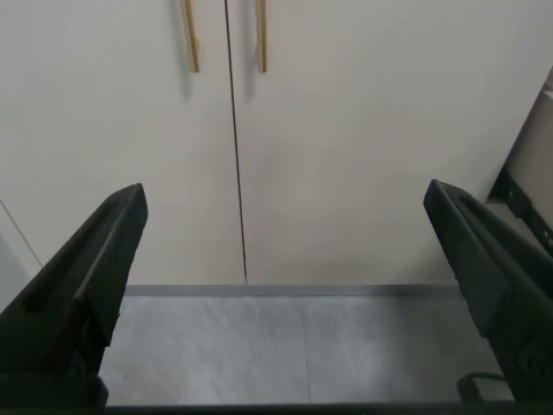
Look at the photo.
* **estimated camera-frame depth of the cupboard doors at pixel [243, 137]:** 0.56 meters
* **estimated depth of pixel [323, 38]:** 0.47 meters
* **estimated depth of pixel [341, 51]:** 0.48 meters
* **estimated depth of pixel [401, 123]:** 0.55 meters
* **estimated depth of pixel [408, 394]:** 0.74 meters
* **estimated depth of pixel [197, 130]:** 0.55 meters
